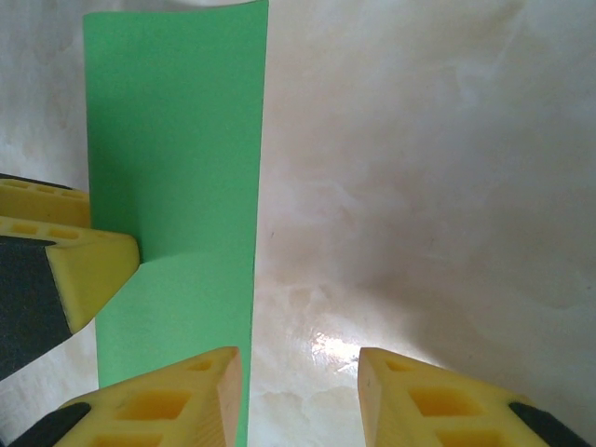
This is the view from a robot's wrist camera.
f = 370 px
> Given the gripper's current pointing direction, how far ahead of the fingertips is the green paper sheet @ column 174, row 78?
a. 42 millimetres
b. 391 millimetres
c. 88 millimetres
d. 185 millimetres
c
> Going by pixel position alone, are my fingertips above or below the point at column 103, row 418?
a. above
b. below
a
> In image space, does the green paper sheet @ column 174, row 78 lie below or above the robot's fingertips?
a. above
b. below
a
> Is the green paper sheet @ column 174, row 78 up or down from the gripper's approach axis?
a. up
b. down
a
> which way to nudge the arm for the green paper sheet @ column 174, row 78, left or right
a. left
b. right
a
